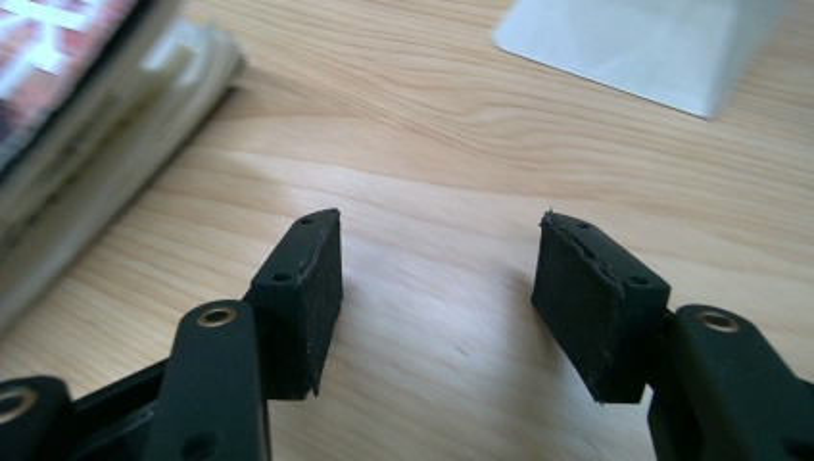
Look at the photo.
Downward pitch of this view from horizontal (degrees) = 58
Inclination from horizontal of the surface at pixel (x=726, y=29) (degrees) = 5
